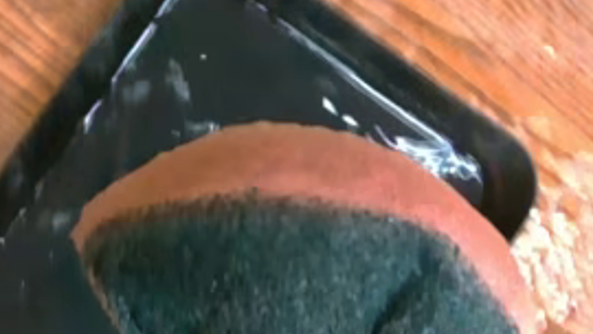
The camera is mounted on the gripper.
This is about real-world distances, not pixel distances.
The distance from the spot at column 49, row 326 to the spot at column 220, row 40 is 0.146m.
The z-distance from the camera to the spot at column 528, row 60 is 0.343m.
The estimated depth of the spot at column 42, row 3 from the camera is 0.314m.
